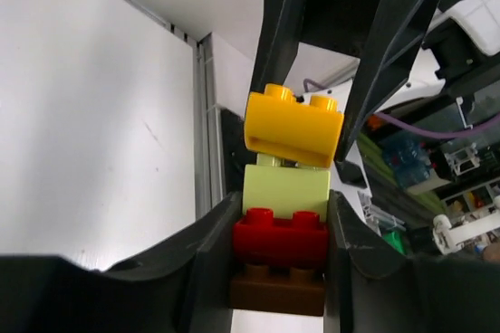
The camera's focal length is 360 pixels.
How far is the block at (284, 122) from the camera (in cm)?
11.6
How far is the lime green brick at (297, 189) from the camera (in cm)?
13.6
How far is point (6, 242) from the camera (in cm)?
29.1
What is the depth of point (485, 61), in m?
0.447
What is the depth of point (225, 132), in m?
0.588
